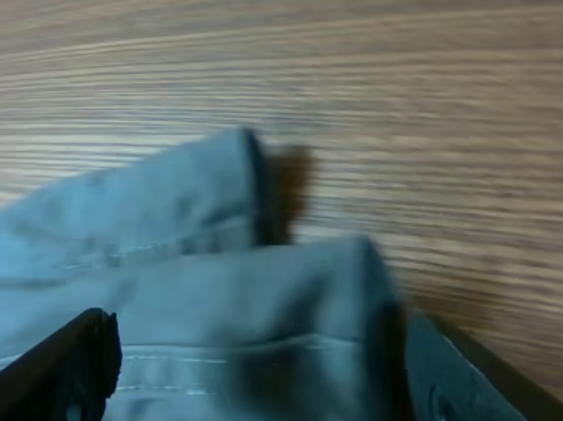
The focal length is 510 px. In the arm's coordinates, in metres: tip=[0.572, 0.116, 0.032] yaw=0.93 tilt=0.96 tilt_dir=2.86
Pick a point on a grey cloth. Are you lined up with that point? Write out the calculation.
Grey cloth: at (252, 316)
Where the gripper would land, going straight down: (330, 348)
Error right in the image ≈ -0.022 m
Error up in the image ≈ 0.009 m
Image right, in the arm's axes = (cos(yaw), sin(yaw)) = (cos(0.93), sin(0.93)) = (0.598, 0.802)
Image up, in the arm's axes = (-sin(yaw), cos(yaw)) = (-0.802, 0.598)
Move = error right × image right + error up × image up = -0.022 × (0.598, 0.802) + 0.009 × (-0.802, 0.598) = (-0.020, -0.012) m
Target = tip + move = (0.572, 0.116) + (-0.020, -0.012) = (0.552, 0.104) m
Distance to move = √((-0.020)² + (-0.012)²) = 0.023 m
Lined up (within 0.02 m)? 0.023 ≥ 0.02, so no
